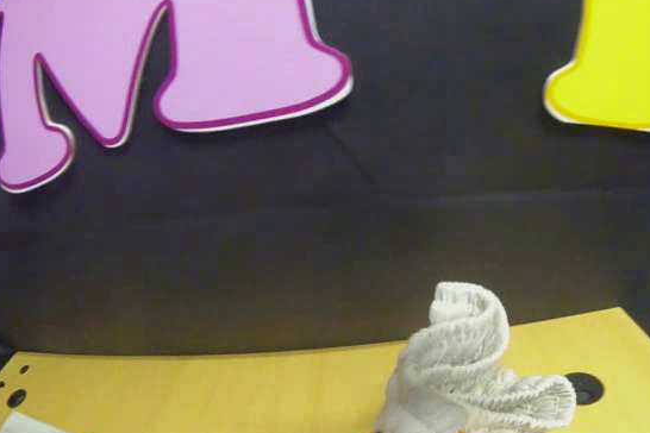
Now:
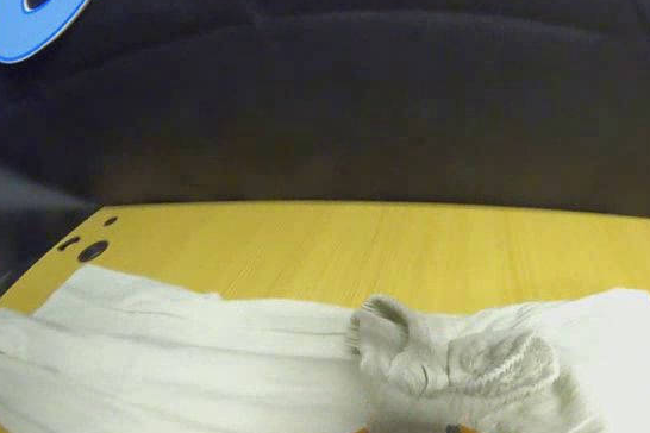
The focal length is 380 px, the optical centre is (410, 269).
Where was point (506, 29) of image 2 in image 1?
[242, 215]
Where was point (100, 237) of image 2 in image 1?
[19, 385]
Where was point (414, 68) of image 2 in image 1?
[188, 258]
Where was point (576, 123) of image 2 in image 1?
[341, 277]
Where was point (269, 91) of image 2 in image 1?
[99, 280]
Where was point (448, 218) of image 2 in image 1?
[265, 366]
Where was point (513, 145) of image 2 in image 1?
[295, 303]
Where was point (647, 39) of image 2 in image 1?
[382, 185]
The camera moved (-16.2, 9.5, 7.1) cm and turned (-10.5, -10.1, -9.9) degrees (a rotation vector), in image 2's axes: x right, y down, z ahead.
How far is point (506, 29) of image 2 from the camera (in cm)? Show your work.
In image 1: (242, 215)
Lens distortion: too large to triangulate
Estimated depth ≈ 25.6 cm
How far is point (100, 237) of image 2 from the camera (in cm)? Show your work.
In image 1: (19, 385)
Lens distortion: too large to triangulate
Estimated depth ≈ 43.9 cm
